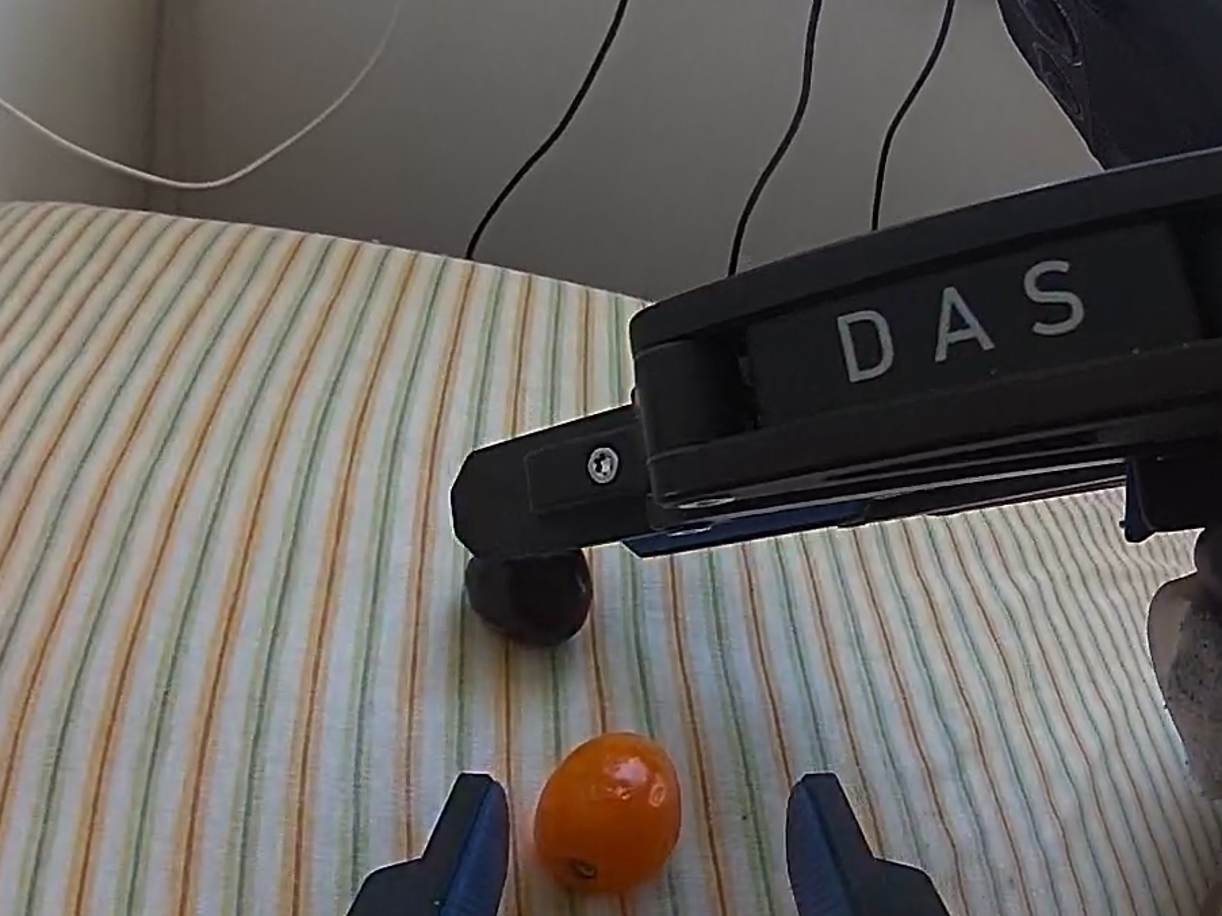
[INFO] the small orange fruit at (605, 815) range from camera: 0.127 m
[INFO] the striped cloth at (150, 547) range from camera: 0.146 m
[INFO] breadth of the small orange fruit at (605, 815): 0.024 m
